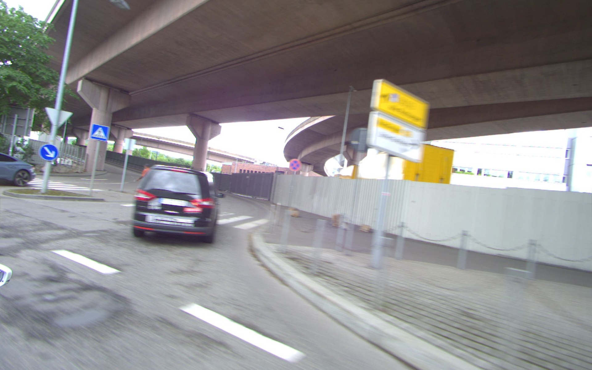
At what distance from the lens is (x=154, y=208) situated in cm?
629

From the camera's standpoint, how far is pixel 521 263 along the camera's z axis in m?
10.1

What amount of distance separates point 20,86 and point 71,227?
20.6m

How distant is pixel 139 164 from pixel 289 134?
3037 centimetres

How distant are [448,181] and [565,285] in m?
8.97

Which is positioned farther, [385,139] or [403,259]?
[403,259]

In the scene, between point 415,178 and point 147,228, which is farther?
point 415,178

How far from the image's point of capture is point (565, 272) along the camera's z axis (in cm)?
931

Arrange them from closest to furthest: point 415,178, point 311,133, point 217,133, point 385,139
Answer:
point 385,139 < point 415,178 < point 217,133 < point 311,133

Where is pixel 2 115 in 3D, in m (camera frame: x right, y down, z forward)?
(-25.34, -6.46, 26.14)

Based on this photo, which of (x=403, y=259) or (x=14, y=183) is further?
(x=14, y=183)

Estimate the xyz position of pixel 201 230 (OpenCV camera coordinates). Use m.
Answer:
(-2.05, 0.76, 6.47)

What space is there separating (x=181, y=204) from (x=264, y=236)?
2.85 m

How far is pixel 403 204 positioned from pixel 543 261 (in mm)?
5323

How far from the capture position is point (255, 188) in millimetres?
31170

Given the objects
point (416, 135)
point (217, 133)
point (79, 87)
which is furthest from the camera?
point (217, 133)

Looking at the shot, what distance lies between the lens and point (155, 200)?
248 inches

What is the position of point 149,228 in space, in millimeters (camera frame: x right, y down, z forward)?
(-2968, 682, 6113)

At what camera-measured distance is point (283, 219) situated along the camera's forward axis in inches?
608

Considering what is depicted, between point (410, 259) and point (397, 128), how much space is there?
3.66 metres

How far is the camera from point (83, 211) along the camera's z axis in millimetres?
9485

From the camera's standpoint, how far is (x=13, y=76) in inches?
801

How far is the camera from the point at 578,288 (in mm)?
6684
